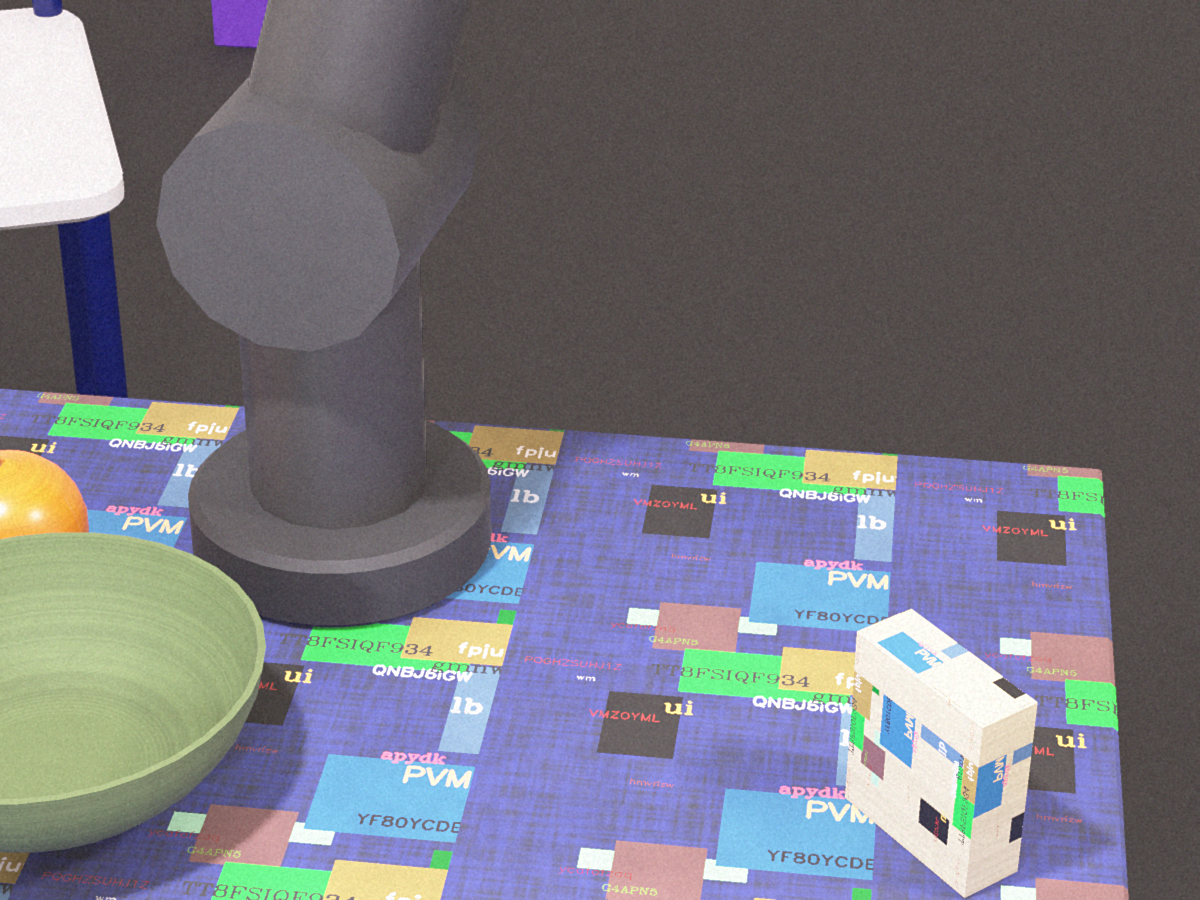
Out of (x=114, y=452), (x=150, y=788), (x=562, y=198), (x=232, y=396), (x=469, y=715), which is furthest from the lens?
(x=562, y=198)

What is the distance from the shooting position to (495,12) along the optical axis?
3741 mm

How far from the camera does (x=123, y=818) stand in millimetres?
981

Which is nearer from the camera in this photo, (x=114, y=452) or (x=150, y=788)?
(x=150, y=788)

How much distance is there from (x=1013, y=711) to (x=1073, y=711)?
5.64 inches

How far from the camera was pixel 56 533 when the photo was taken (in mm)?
1102

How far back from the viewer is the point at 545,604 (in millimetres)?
1162

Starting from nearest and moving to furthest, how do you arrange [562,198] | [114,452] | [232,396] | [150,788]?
[150,788], [114,452], [232,396], [562,198]

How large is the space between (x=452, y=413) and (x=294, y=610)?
167.8 centimetres

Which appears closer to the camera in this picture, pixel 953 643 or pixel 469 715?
pixel 953 643

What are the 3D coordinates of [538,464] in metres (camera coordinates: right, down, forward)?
(-0.029, 0.007, 1.260)

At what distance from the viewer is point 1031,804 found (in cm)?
104.9

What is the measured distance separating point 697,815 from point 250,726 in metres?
0.190

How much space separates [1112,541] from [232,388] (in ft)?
3.110

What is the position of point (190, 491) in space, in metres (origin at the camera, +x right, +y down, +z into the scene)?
(-0.183, 0.019, 1.178)

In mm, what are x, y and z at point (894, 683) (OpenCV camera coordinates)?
(111, 88, 996)

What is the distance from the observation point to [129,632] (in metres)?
1.102

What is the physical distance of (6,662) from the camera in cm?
109.7

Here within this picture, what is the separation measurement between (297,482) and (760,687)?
21.7 centimetres

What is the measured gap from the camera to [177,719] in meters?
1.075

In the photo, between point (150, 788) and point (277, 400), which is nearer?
point (150, 788)

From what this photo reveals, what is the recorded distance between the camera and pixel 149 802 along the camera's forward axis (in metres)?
0.982

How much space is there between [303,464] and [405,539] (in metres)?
0.055
